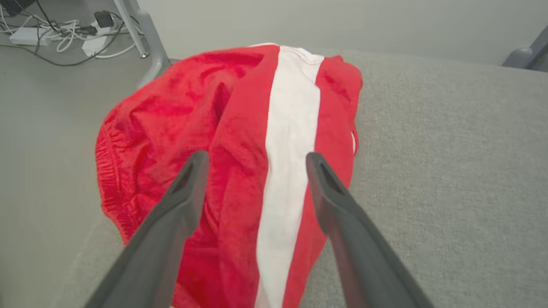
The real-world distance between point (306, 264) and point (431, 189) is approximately 136 mm.
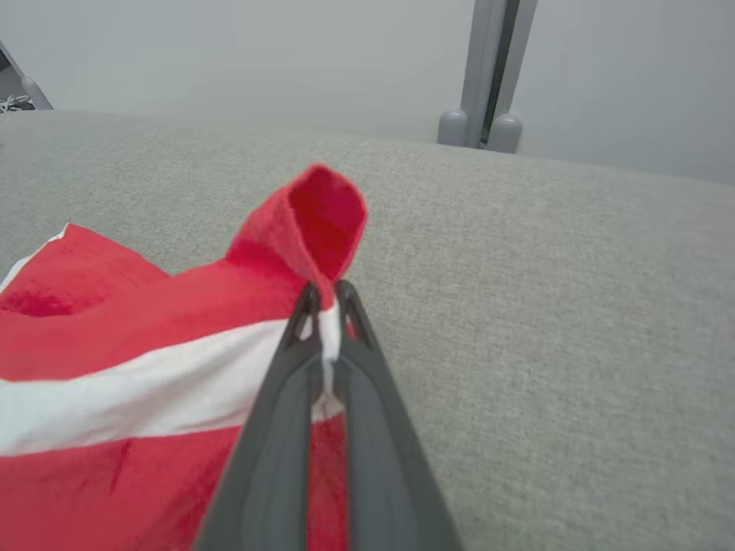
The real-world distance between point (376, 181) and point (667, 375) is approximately 177 mm.
